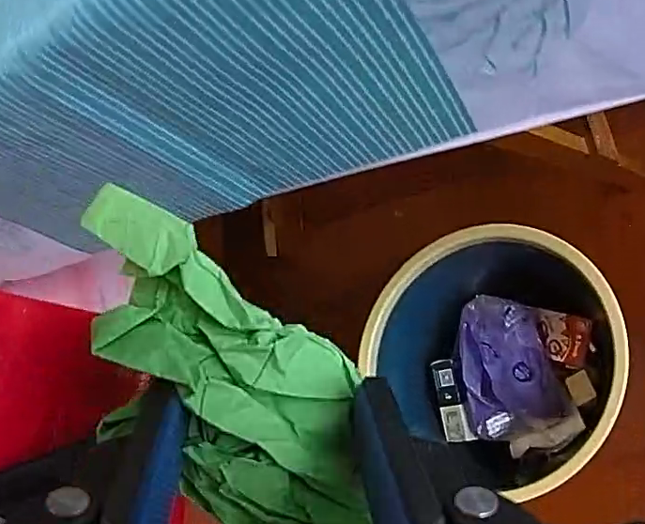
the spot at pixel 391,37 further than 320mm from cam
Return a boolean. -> false
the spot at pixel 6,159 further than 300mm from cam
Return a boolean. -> false
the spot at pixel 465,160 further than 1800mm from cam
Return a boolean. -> false
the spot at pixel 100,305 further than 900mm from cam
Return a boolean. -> false
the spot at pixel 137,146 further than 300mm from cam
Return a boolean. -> false
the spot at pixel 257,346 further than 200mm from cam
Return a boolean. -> false
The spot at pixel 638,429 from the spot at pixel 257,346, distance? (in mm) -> 632
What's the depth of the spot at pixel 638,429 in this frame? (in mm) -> 578
